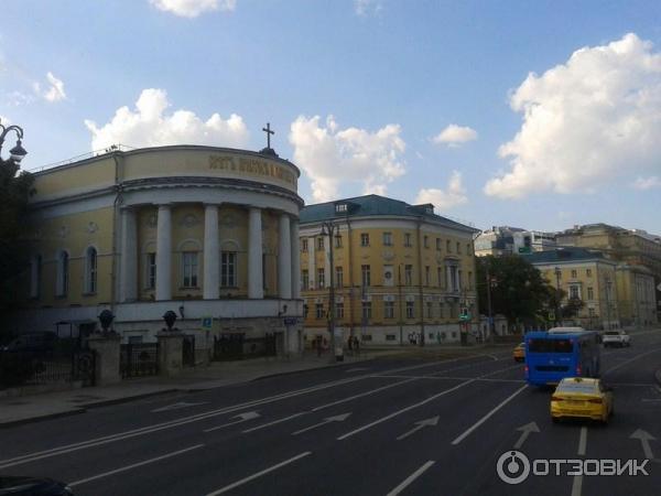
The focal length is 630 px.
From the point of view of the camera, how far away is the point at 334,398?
77.4 feet

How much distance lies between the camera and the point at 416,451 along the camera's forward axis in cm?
1323

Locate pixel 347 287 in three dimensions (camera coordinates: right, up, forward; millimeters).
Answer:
(1926, -4411, 70688)

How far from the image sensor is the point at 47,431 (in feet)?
59.3

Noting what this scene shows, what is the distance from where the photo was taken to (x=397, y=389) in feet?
85.4

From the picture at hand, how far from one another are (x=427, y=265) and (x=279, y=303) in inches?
1165

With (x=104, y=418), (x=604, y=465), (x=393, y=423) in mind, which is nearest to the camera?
(x=604, y=465)

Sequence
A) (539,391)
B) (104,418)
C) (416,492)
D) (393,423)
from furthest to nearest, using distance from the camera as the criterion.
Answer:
(539,391)
(104,418)
(393,423)
(416,492)

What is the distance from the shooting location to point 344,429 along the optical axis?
16.2 metres

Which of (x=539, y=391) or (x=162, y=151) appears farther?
(x=162, y=151)

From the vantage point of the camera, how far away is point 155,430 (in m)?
17.4

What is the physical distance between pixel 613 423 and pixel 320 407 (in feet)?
29.6

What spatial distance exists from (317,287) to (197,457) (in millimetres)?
60608

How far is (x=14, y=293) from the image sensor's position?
51531 mm

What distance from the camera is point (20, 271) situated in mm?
50375

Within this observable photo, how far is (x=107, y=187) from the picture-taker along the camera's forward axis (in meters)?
47.4

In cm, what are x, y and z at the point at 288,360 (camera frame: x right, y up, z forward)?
(-310, -825, 4578)

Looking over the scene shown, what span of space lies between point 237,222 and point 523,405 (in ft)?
102

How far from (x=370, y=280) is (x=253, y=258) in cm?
2564

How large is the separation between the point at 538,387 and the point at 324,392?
349 inches

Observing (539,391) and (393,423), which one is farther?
(539,391)

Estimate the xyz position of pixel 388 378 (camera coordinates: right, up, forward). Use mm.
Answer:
(2901, -6548, 31438)
